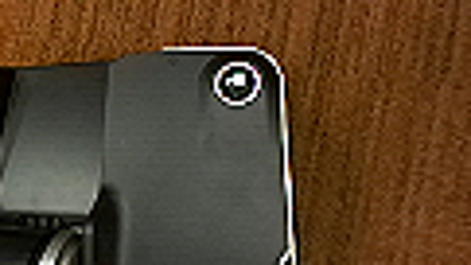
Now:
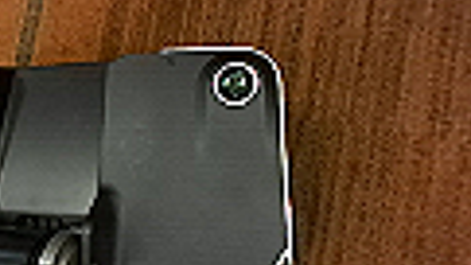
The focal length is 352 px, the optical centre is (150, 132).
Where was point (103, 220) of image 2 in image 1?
[104, 220]
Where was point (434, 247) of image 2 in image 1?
[397, 222]
